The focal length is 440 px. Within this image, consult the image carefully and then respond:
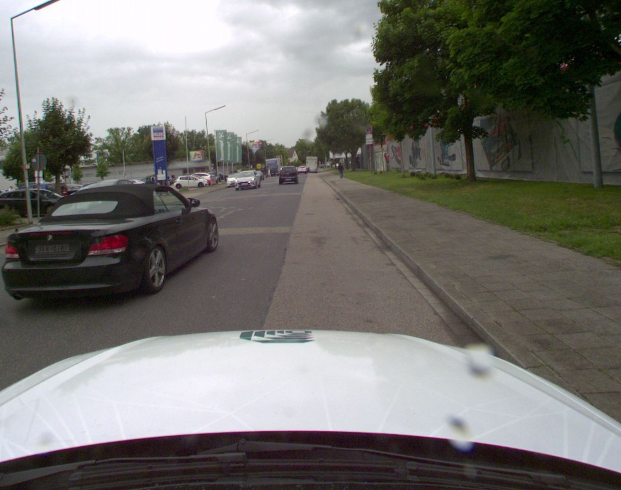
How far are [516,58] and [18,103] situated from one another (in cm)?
1770

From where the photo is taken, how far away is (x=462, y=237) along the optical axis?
8.00 metres

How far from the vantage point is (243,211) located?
1534cm

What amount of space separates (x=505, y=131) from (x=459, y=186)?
4616mm

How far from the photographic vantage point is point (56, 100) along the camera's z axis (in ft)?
78.8

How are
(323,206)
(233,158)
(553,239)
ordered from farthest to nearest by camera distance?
1. (233,158)
2. (323,206)
3. (553,239)

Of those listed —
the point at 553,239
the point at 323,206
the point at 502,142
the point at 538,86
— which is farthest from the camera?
the point at 502,142

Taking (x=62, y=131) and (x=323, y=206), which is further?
(x=62, y=131)

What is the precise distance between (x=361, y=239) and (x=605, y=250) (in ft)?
14.0

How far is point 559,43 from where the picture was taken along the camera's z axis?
928 cm

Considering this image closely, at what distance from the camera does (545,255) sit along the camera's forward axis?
631cm

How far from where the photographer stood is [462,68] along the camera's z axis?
391 inches

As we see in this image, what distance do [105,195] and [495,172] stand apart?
20.4 meters

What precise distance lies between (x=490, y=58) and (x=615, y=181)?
21.7 feet

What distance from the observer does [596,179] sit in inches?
518

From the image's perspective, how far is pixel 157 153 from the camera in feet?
122

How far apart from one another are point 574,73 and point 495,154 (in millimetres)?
12198

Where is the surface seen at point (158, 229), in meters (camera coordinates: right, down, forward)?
(-2.04, -0.20, 5.79)

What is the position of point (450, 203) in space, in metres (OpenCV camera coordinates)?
(3.82, -1.22, 12.69)

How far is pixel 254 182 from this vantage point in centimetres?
3458

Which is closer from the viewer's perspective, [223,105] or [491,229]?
[491,229]

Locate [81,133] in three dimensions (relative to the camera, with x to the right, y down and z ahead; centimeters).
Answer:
(-1339, -636, 2406)

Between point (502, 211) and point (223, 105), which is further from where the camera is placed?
point (223, 105)
